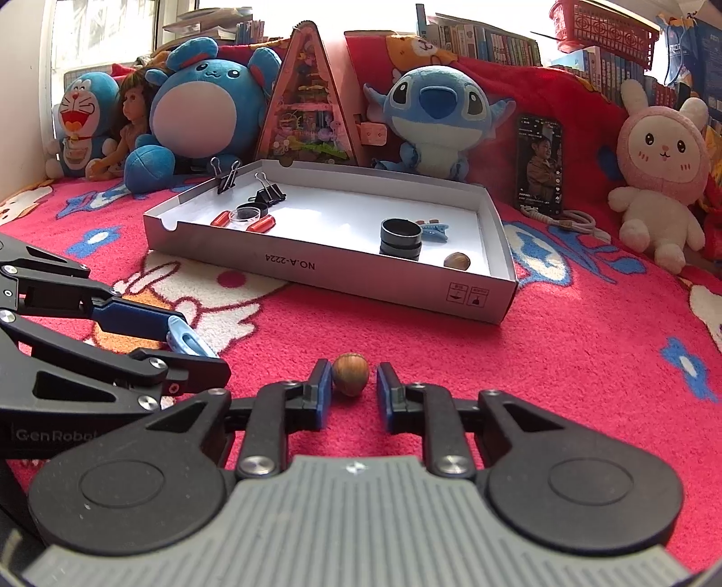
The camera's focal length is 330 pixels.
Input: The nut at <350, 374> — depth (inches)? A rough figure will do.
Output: Around 6 in
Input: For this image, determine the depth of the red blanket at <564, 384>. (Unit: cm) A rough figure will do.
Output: Around 17 cm
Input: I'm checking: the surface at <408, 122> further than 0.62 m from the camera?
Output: No
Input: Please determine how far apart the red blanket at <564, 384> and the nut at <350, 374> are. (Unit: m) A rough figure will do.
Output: Around 0.13 m
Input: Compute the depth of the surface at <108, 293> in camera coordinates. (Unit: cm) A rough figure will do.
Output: Around 13 cm
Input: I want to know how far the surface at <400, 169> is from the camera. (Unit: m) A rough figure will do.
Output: Around 0.43 m
